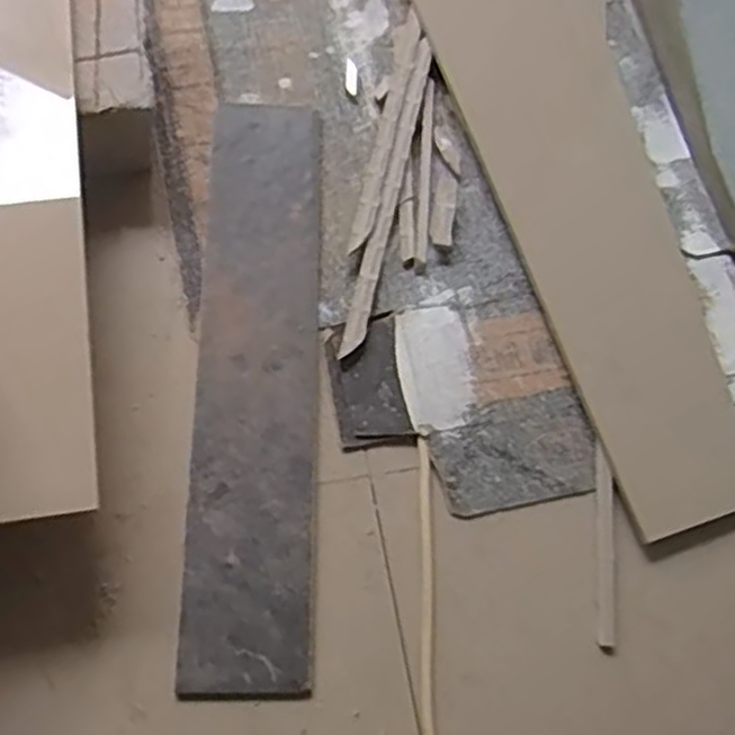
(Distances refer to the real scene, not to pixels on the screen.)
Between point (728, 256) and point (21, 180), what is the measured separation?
472mm

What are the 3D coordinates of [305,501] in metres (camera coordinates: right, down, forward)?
(-0.038, 0.082, 0.501)

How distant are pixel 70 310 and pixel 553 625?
0.34m

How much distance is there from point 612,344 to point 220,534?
289mm

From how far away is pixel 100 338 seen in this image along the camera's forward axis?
0.53 meters

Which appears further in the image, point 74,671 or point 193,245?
point 193,245

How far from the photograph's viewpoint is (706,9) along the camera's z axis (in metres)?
0.58

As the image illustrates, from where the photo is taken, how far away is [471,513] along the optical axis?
51.3cm

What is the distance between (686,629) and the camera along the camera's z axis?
50.0cm

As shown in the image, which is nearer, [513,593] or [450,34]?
[513,593]

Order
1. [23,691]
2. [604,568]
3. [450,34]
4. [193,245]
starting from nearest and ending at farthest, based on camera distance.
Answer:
1. [23,691]
2. [604,568]
3. [193,245]
4. [450,34]

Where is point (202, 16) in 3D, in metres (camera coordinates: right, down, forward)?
(-0.127, -0.270, 0.627)

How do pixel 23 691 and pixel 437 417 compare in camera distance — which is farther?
pixel 437 417

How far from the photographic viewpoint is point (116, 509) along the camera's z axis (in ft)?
1.62

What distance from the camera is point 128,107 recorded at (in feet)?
1.69

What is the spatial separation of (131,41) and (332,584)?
370mm

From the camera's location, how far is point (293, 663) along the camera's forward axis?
469mm

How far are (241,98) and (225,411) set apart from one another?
9.58 inches

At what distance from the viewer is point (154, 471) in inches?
19.73

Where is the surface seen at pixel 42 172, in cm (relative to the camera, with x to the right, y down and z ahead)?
(-19.2, -11.5, 47.9)

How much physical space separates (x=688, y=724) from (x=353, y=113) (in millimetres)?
463

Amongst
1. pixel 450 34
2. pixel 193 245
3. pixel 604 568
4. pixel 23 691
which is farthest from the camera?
pixel 450 34

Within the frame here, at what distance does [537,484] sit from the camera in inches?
20.63
